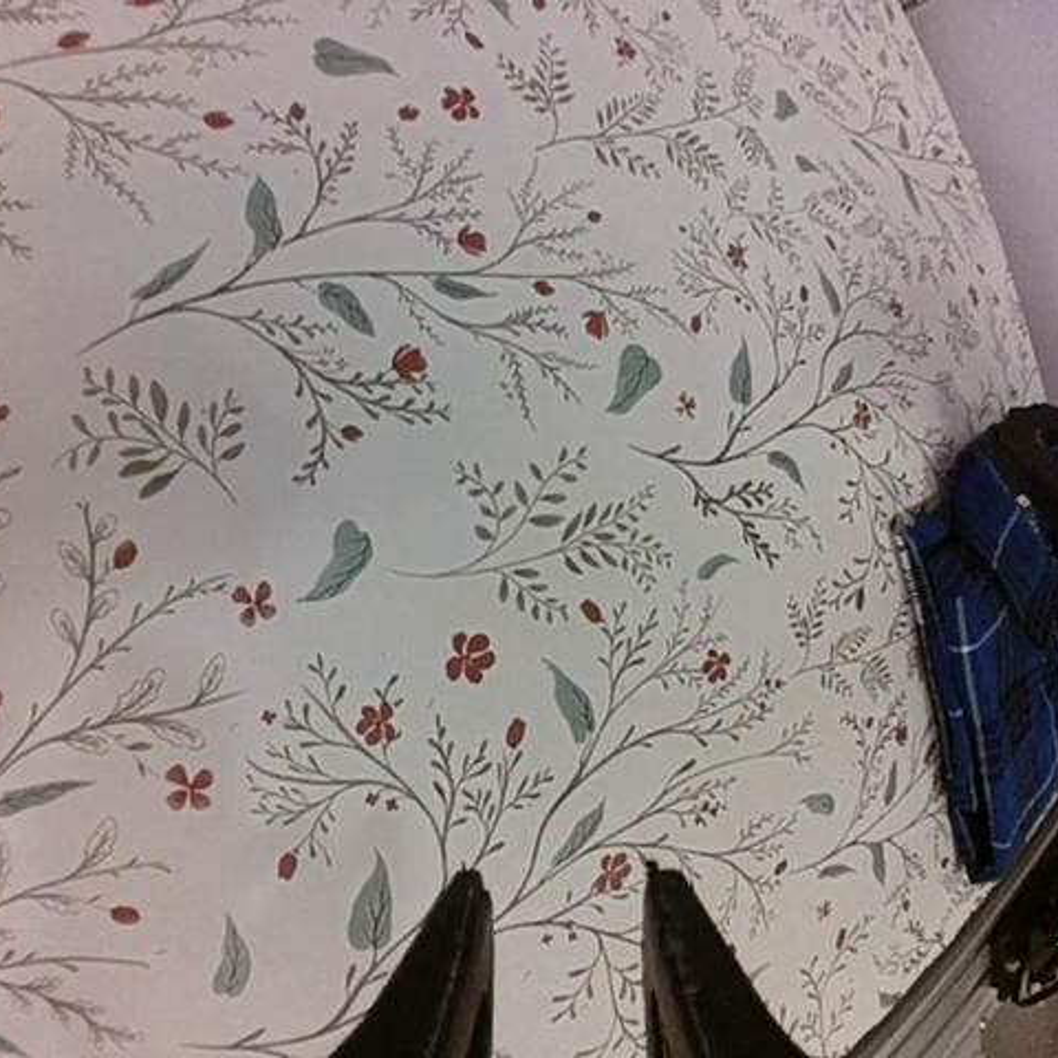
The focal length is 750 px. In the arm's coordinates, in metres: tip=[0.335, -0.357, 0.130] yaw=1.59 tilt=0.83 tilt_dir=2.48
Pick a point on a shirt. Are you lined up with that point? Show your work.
Shirt: at (1015, 662)
Spot straight below the gripper: (316, 763)
Gap right in the picture ~ 0.361 m
Gap up in the picture ~ 0.016 m
Picture right, in the arm's axes = (cos(yaw), sin(yaw)) = (cos(1.59), sin(1.59)) = (-0.019, 1.000)
Picture up, in the arm's axes = (-sin(yaw), cos(yaw)) = (-1.000, -0.019)
Move = gap right * picture right + gap up * picture up = 0.361 * (-0.019, 1.000) + 0.016 * (-1.000, -0.019) = (-0.023, 0.361) m
Target = tip + move = (0.335, -0.357) + (-0.023, 0.361) = (0.312, 0.004) m
Length of the move = sqrt((-0.023)**2 + 0.361**2) = 0.362 m
Lined up (within 0.02 m)? 0.362 >= 0.02, so no
